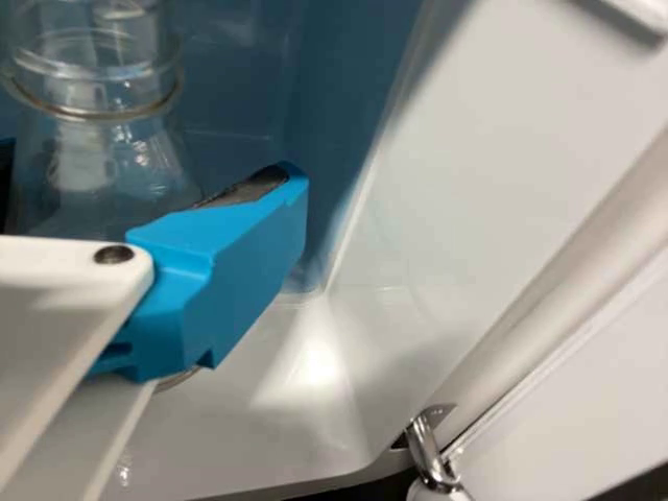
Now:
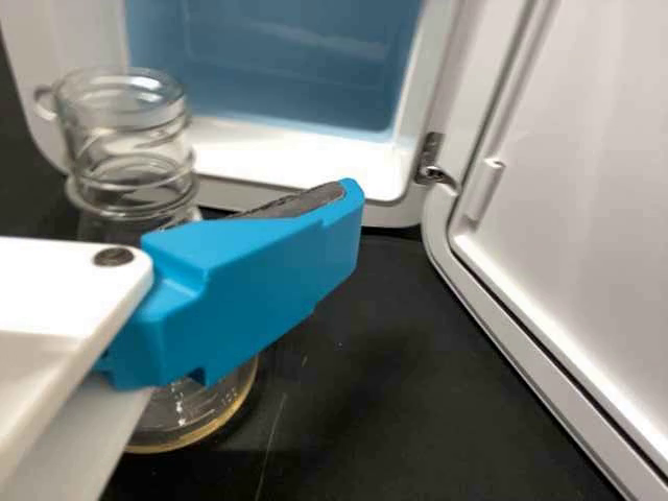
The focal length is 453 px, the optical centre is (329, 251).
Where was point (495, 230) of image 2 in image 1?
out of view
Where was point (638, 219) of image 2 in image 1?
out of view
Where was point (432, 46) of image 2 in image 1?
[429, 239]
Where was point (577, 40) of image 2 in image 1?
out of view
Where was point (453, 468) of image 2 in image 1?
out of view
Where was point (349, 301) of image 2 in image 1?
out of view
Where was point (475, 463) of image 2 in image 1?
out of view
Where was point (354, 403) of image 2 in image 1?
out of view
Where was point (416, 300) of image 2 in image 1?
out of view
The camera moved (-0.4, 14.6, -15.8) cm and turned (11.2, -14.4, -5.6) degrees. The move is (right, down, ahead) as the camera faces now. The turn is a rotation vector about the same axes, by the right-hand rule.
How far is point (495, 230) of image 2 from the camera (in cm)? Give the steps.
Match in image 1: out of view, so can't triangulate
Estimated depth ≈ 23.9 cm
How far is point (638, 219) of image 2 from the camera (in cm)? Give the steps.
Match in image 1: out of view, so can't triangulate
Estimated depth ≈ 17.2 cm
